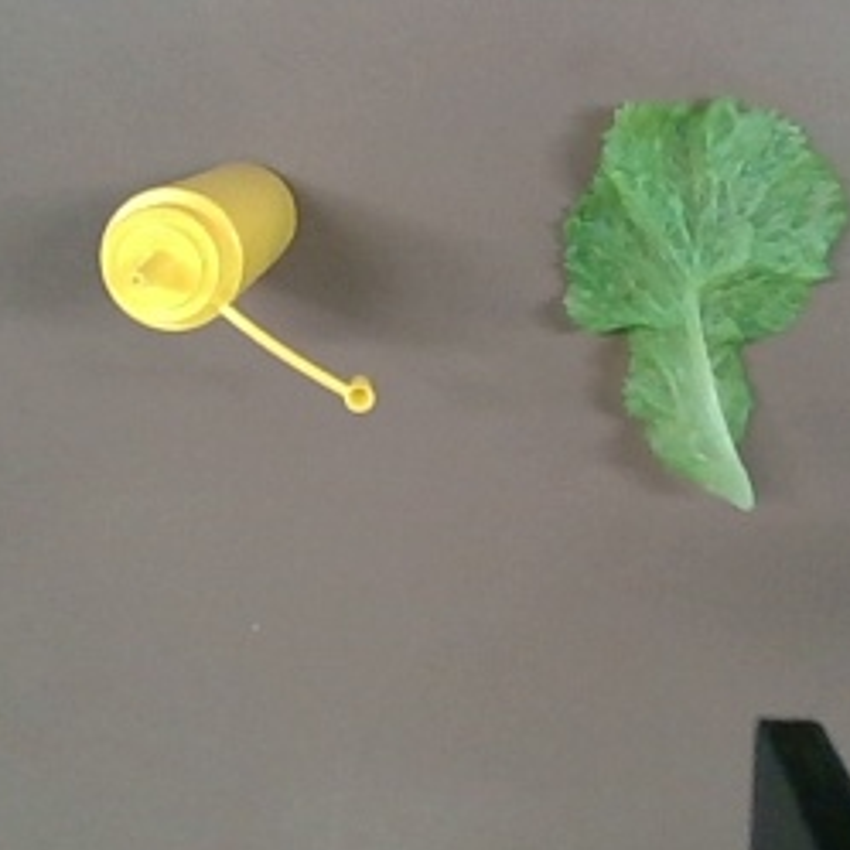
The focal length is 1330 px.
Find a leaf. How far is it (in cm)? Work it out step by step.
Location: (711, 213)
Edge pixels: (639, 422), (746, 105)
Size in the image = √((746 - 639)² + (422 - 105)²) = 335 px
True size ≈ 14.2 cm
Distance = focal length × true size / size in the image = 1330 × 14.2 / 335 = 56.4 cm
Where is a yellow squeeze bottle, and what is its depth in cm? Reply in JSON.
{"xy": [189, 244], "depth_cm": 42.4}
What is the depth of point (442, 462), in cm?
59.3
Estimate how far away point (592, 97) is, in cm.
56.6
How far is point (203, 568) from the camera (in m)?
0.602
